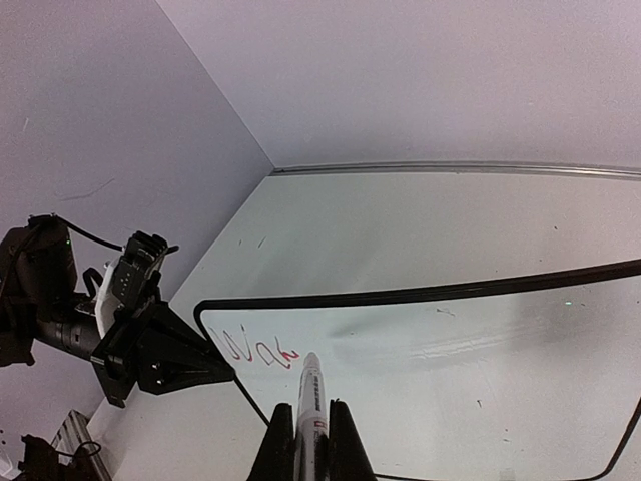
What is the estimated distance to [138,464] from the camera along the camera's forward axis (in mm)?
410

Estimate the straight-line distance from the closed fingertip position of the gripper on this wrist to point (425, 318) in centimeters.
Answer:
8.0

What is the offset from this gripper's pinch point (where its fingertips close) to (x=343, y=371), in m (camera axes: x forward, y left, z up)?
(0.105, -0.016, -0.028)

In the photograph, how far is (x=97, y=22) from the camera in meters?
0.49

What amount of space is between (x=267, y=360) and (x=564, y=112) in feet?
1.55

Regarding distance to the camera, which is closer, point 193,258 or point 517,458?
point 517,458

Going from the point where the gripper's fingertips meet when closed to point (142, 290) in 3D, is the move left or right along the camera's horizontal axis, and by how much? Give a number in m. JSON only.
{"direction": "left", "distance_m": 0.125}

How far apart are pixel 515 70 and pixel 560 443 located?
427 millimetres

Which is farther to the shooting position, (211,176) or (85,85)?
(211,176)

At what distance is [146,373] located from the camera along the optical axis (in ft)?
0.82

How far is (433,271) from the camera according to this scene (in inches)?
16.26

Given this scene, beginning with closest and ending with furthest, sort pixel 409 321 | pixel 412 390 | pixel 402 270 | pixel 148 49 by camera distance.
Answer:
1. pixel 409 321
2. pixel 412 390
3. pixel 402 270
4. pixel 148 49

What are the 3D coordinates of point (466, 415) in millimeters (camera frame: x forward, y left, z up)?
(176, -92, -104)

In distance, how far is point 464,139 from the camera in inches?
19.78

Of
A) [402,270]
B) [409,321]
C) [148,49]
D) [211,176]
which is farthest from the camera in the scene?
[211,176]

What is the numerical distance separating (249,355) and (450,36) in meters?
0.45

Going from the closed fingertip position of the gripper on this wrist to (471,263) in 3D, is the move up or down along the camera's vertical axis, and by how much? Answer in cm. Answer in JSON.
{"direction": "up", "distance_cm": 2.5}

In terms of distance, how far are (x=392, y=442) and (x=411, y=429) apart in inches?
1.15

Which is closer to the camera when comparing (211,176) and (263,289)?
(263,289)

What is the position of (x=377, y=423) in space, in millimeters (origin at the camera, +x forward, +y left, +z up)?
(216, -44, -127)

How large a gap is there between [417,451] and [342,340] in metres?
0.12

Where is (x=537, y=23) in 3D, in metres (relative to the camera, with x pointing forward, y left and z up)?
(0.298, -0.270, 0.263)

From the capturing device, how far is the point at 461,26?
0.36m

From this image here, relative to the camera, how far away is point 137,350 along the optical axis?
0.787ft

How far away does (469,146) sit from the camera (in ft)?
1.67

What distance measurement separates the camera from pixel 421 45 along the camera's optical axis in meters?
0.42

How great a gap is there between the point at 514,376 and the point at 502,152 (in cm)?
43.5
